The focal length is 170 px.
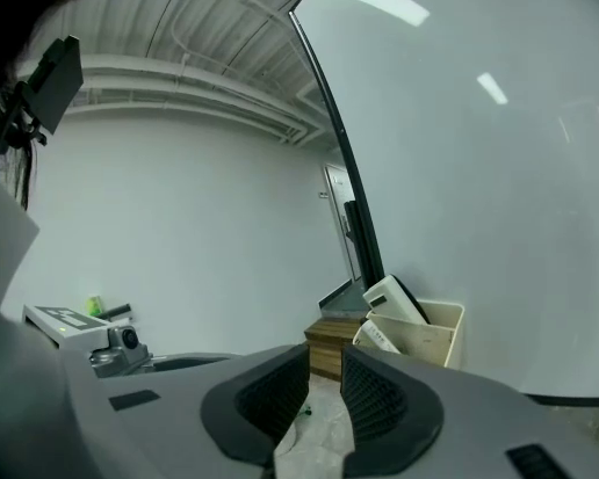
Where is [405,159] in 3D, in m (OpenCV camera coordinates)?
(0.126, -0.101, 0.183)

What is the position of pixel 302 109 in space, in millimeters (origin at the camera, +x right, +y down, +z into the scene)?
(-6, -1600, 1936)

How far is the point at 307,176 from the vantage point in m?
2.489

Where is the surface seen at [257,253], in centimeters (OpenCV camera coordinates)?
(-41.0, 13.1, 168.9)

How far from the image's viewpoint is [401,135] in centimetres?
18.0

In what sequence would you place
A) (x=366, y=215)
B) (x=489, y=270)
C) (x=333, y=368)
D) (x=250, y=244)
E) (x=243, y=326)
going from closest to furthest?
(x=489, y=270), (x=366, y=215), (x=333, y=368), (x=243, y=326), (x=250, y=244)

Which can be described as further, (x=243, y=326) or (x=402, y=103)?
(x=243, y=326)

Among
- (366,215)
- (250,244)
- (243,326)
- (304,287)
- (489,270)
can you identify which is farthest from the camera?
(304,287)

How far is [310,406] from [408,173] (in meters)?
1.478

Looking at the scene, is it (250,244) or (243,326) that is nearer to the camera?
(243,326)

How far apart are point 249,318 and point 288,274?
0.619m

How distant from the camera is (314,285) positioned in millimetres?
2072

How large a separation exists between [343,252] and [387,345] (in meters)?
2.540

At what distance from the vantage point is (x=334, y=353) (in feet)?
4.416

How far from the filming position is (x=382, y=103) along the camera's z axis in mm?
189

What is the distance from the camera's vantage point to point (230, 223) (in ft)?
5.170

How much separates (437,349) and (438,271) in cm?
9.4

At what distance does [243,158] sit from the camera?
1.820m

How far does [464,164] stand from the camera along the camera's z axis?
127mm

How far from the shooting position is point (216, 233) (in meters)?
1.470

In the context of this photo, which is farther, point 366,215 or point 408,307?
point 366,215

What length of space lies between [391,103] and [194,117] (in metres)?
2.061

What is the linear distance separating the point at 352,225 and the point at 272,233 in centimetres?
162.9
